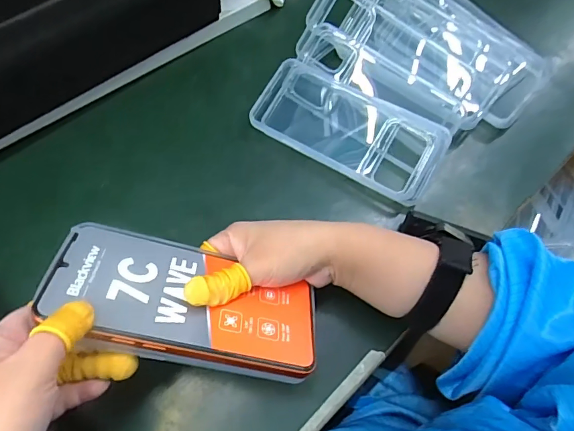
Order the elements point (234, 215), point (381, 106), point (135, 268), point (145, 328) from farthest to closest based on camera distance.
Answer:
point (381, 106), point (234, 215), point (135, 268), point (145, 328)

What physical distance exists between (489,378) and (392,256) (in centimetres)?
9.9

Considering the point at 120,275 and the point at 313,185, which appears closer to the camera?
the point at 120,275

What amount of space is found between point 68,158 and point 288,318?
0.840 ft

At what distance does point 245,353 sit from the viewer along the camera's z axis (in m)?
0.246

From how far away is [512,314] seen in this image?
25.5 cm

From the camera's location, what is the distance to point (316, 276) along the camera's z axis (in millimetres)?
295

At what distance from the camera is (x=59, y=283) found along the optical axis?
235 millimetres

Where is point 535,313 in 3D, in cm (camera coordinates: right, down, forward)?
(14.8, 5.8, 24.7)

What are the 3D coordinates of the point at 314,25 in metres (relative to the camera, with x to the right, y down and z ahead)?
(0.027, -0.189, 0.416)

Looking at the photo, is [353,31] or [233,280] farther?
[353,31]

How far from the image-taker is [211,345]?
240mm

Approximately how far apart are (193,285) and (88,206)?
0.556 feet

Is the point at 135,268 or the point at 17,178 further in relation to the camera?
the point at 17,178

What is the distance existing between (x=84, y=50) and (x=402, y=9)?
12.44 inches

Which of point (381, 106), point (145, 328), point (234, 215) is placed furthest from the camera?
point (381, 106)

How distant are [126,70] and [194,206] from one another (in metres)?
0.162

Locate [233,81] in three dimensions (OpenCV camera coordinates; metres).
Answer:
(-0.053, -0.133, 0.413)

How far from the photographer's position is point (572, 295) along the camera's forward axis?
261mm

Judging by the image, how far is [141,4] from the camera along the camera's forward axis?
14.35 inches

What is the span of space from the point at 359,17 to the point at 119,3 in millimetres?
231

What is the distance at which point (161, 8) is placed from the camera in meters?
0.382

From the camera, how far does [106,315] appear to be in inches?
9.08
